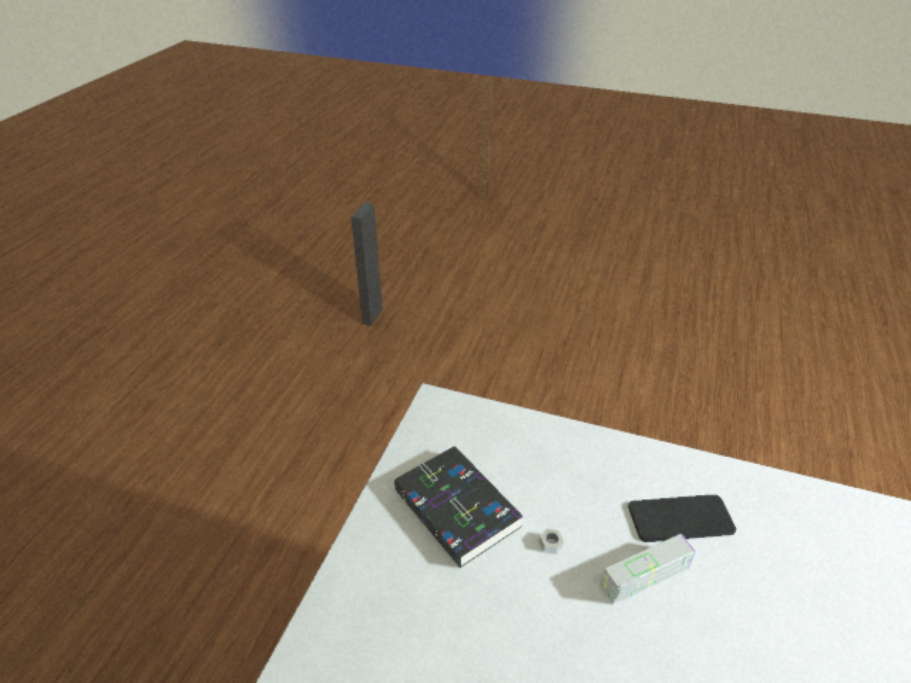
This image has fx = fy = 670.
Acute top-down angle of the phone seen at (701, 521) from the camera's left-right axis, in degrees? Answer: ~6°
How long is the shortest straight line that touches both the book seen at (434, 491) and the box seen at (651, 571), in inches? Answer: ~6 inches
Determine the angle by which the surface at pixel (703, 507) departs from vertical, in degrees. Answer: ~90°
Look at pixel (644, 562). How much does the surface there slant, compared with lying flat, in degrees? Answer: ~0°
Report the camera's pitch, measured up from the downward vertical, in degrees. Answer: ~50°
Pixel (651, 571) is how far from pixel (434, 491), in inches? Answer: ~14 inches
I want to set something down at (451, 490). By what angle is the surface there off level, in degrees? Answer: ~0°
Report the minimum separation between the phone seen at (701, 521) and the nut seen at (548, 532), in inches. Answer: ~5 inches
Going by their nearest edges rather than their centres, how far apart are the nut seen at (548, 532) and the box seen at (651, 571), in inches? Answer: ~3 inches
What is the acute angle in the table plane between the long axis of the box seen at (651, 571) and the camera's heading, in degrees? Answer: ~65°
